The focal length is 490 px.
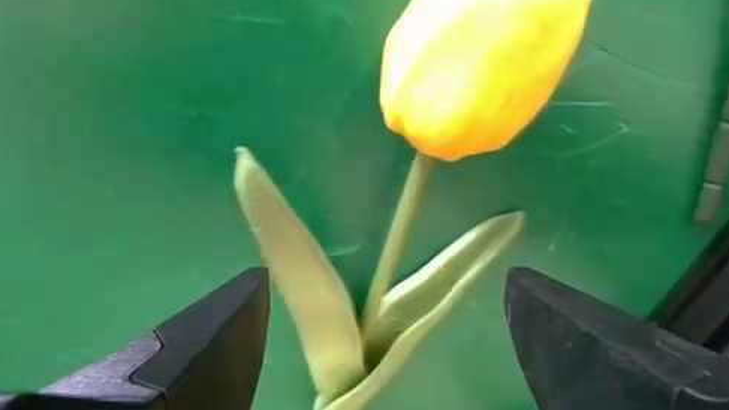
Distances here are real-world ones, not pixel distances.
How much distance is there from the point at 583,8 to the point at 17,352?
178 mm

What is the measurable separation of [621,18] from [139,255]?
143 mm

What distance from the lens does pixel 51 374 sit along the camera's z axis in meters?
0.152

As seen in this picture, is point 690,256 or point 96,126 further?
point 690,256

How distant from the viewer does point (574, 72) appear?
128mm

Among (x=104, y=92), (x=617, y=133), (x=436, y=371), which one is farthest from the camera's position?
(x=436, y=371)

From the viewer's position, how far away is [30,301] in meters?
0.138

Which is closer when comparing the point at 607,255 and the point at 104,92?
the point at 104,92

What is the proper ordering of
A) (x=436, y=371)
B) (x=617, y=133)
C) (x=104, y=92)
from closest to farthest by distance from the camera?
(x=104, y=92) < (x=617, y=133) < (x=436, y=371)

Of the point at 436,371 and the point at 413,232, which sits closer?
the point at 413,232

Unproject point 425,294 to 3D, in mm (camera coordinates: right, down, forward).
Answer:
(19, 27, 148)

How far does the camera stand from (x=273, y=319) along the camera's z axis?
15.5cm

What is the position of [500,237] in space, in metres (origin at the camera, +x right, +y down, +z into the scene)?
(0.040, 0.010, 0.145)

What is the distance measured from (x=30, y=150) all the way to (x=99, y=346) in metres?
0.066

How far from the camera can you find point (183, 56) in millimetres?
114

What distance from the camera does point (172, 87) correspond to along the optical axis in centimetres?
11.7

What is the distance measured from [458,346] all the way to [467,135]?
9.6 cm

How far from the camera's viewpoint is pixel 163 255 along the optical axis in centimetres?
13.7

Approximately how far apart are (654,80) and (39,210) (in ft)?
0.553

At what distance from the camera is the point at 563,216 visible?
5.82 inches

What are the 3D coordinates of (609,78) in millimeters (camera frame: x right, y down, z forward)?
(66, -34, 130)

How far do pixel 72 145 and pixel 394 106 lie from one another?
0.082 m

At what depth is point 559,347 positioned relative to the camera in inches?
3.41
